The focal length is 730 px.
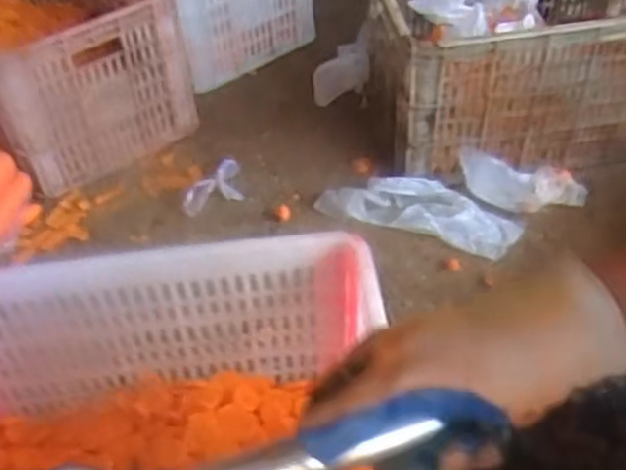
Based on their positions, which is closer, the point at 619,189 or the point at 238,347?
the point at 238,347

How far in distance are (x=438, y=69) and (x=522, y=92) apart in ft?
0.648

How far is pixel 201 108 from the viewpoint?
154.8 centimetres

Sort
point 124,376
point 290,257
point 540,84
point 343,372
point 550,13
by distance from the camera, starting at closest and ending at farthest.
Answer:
point 343,372 → point 290,257 → point 124,376 → point 540,84 → point 550,13

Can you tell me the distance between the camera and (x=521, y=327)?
31.1 cm

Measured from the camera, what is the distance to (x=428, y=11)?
4.941ft

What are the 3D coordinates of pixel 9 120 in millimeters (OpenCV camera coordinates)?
(-531, -200, 1300)

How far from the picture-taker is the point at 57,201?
1405 mm

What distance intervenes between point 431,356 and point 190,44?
1.371m

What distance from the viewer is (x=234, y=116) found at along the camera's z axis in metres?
1.573

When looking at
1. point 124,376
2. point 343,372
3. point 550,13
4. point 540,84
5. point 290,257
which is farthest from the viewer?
point 550,13

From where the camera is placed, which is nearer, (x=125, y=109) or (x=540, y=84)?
(x=540, y=84)

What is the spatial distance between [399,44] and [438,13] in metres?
0.311

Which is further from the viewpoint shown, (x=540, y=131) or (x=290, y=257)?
(x=540, y=131)

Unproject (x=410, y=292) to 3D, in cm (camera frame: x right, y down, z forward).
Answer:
(16.4, 9.7, 121.1)

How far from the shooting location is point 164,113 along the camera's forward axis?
4.882 ft

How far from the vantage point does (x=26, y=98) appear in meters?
1.279

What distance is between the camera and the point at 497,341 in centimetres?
30.8

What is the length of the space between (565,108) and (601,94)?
0.238 ft

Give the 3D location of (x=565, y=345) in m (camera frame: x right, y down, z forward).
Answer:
(0.110, 0.048, 0.314)

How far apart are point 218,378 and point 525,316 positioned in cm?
71.2

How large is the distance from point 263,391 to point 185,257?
24.4cm

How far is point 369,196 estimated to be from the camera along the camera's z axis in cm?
137.3
